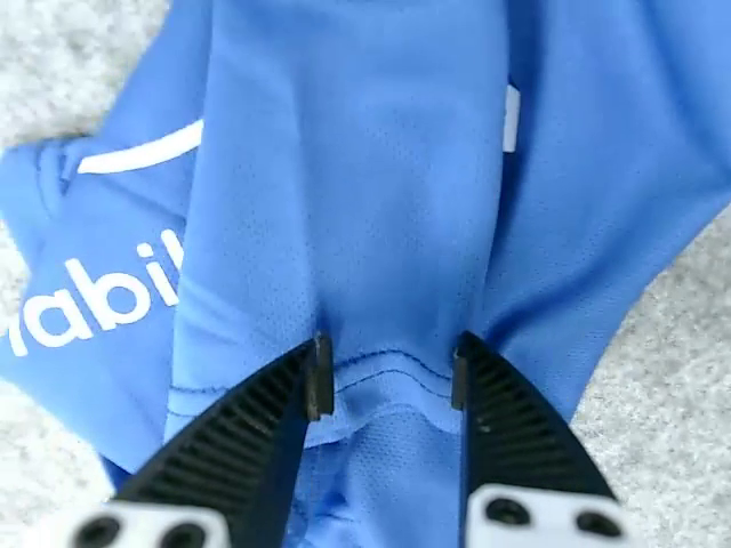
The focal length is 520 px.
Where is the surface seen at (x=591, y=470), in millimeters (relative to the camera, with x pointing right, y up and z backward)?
(37, -31, -81)

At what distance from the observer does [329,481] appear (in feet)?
0.493

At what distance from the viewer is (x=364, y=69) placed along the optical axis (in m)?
0.118

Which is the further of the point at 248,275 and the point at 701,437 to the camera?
the point at 701,437

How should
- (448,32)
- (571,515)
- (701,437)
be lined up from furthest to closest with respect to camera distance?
(701,437) > (448,32) > (571,515)

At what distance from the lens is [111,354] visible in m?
0.142

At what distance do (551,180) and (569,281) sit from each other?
0.027 meters

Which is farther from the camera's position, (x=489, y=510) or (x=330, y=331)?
(x=330, y=331)

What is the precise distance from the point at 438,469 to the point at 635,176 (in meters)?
0.094

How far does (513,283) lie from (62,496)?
16.8 centimetres

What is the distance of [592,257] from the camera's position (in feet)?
0.441

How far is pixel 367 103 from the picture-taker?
0.394ft

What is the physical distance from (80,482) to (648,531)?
194mm

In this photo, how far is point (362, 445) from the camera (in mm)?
145

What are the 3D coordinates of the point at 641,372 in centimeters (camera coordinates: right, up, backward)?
(8.6, -3.1, -15.4)

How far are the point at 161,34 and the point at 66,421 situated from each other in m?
0.109

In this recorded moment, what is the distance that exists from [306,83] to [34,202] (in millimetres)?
77

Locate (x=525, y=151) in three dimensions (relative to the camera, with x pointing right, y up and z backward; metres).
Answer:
(0.042, 0.028, -0.125)

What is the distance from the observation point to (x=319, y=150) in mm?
123

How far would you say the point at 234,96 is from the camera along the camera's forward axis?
12.0 cm

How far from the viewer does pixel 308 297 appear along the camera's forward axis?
12.8 centimetres

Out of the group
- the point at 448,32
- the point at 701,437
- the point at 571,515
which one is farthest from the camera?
the point at 701,437

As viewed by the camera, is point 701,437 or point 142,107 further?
point 701,437
